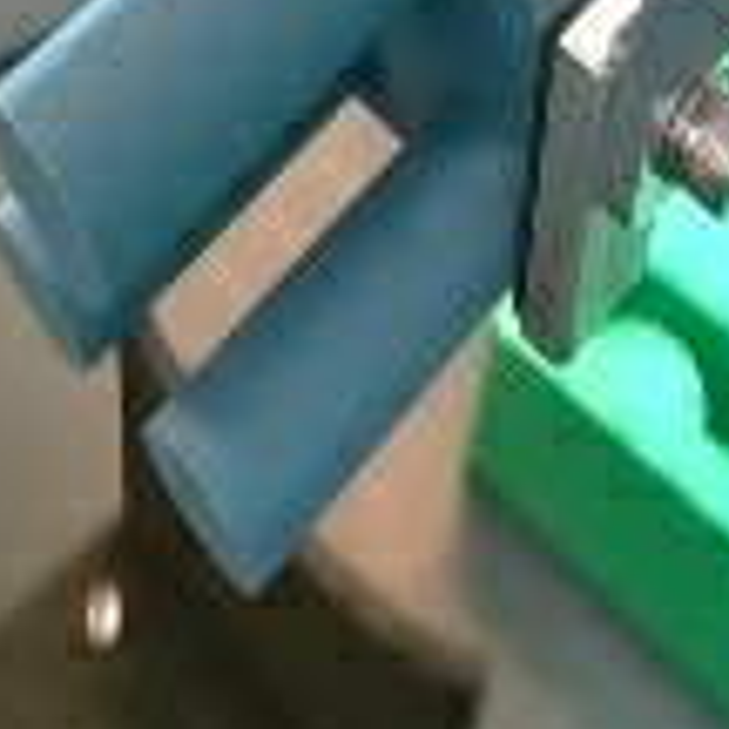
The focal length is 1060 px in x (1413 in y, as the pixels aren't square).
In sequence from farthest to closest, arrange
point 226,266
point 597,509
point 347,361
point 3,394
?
point 226,266 > point 3,394 > point 597,509 > point 347,361

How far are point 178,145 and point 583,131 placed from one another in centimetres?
4.4

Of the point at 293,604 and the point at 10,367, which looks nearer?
the point at 293,604

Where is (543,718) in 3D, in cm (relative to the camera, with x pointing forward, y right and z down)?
(30.3, 5.1, 7.6)

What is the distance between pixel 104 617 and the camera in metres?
0.288

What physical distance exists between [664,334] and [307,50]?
25.0 centimetres

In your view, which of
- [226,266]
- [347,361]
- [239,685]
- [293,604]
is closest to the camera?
[347,361]

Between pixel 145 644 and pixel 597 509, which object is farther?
pixel 597 509

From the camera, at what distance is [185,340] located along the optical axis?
36.4cm

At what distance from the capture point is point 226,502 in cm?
12.5

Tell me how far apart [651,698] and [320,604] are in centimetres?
11.6

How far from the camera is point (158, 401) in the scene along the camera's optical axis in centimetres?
27.4

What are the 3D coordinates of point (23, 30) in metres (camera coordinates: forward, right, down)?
(0.429, -0.139, -0.103)

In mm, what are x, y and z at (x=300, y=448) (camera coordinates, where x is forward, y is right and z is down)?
(128, -8, 8)

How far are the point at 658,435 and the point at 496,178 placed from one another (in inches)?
7.05

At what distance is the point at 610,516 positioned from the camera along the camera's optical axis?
31.2 centimetres

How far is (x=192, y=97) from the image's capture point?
11.1cm

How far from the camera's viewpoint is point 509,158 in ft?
0.442

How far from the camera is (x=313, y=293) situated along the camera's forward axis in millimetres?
131

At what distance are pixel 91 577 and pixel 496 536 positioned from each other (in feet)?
0.408

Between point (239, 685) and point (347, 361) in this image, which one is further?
point (239, 685)

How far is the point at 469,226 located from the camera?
134 millimetres
